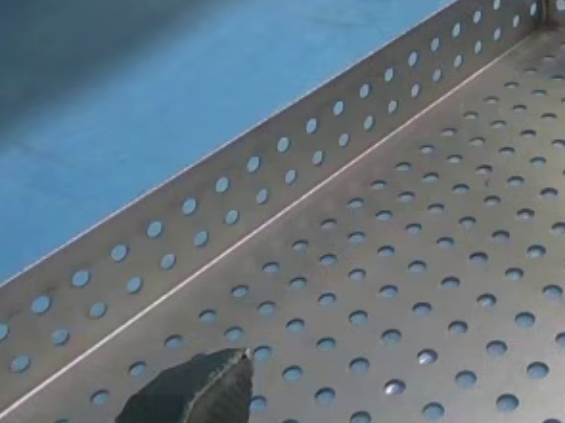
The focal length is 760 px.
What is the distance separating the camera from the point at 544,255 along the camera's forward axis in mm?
251

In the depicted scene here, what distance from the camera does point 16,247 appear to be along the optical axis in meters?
0.32

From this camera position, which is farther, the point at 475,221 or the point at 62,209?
the point at 62,209

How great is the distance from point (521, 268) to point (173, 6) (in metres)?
0.33

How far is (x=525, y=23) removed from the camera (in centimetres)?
37.8

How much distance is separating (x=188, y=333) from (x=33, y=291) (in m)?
0.05

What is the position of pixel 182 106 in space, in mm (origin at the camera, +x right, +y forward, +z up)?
(-49, 391, 51)

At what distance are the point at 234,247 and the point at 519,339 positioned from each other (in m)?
0.11

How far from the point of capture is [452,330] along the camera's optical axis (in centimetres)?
23.4

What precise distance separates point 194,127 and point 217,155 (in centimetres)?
10.4

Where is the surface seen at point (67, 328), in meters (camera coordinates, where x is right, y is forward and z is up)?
(-0.069, 0.247, -0.038)

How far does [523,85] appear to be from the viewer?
0.34m

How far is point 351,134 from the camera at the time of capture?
31.4 cm

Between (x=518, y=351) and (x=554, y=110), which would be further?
(x=554, y=110)

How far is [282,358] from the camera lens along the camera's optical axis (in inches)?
9.33

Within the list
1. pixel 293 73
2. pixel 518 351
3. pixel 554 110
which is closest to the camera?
pixel 518 351

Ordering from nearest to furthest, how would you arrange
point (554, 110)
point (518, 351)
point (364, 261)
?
1. point (518, 351)
2. point (364, 261)
3. point (554, 110)

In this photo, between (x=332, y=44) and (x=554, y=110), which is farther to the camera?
(x=332, y=44)

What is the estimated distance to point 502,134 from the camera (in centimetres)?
31.5

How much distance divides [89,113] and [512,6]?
0.717 feet

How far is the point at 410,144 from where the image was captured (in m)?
0.32

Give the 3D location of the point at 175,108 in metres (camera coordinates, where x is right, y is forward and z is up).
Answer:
(-0.053, 0.391, 0.050)
